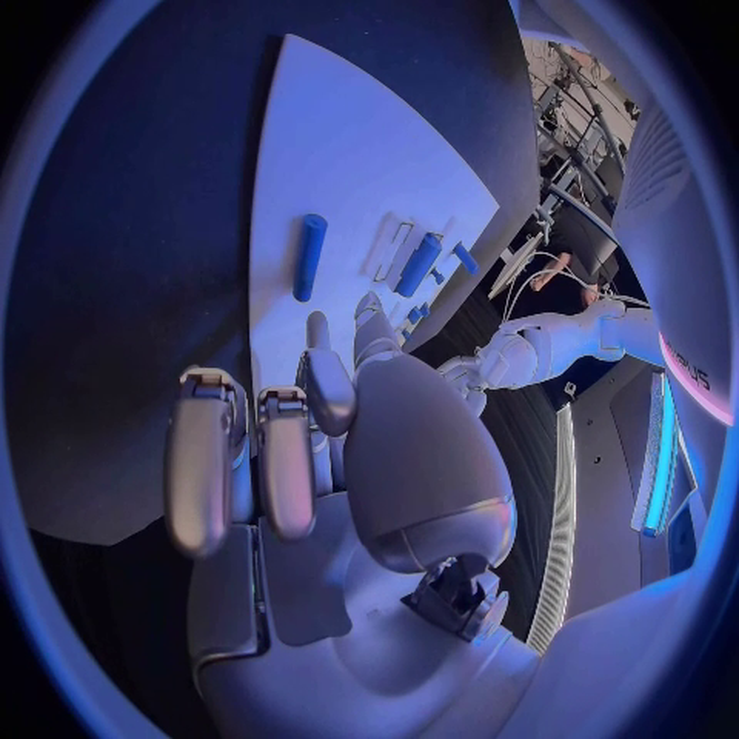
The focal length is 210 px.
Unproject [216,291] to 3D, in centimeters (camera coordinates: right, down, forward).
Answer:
(-9.2, -3.8, 10.6)

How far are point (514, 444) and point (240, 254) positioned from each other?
202.9 cm

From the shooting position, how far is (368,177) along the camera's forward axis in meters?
0.116

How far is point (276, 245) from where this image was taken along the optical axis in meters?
0.111

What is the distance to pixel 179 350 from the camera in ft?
0.363

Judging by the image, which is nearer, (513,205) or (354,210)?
(354,210)

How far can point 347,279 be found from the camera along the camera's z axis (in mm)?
185

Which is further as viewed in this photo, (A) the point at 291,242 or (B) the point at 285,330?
(B) the point at 285,330

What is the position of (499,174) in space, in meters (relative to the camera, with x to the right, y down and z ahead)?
(0.192, -0.221, 0.206)

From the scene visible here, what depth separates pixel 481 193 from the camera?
0.215 metres

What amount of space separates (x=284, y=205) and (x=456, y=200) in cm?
20.0

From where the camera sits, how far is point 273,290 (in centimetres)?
13.5

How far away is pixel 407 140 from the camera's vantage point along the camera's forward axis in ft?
0.354

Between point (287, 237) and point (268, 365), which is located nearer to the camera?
point (287, 237)

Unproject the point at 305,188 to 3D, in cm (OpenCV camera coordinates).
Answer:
(-3.2, -8.1, 9.6)

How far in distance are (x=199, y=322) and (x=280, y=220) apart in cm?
7.6

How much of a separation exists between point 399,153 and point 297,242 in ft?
0.285

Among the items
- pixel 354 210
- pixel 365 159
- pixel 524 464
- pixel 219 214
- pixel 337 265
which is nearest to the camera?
pixel 219 214

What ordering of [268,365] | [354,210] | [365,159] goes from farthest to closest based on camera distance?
[268,365], [354,210], [365,159]

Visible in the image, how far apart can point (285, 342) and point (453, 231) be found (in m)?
0.242

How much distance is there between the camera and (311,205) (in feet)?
0.352

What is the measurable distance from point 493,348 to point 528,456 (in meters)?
1.842

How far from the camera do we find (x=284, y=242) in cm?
11.4
